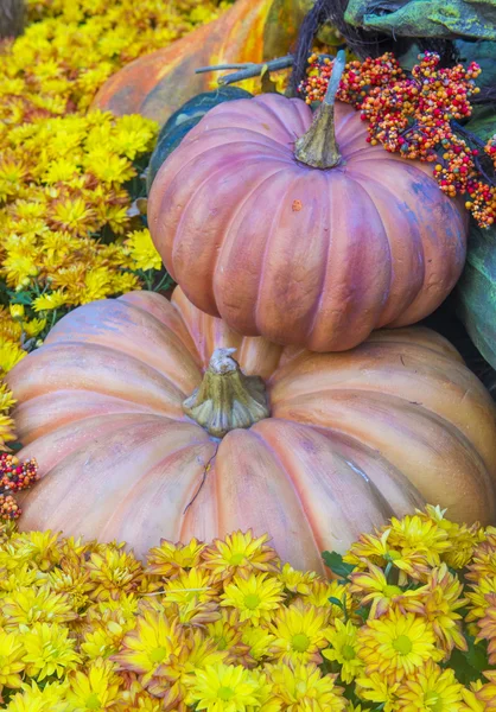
Can you tell how far the chrysanthemum bloom at (442, 608) is from the camera? In mm, please. Around 729 millimeters.
Depth reading at the pumpkin stem at (323, 126)? In mm, please. Around 939 millimeters.
Tell which is farther away: the pumpkin at (303, 224) or the twig at (247, 69). The twig.
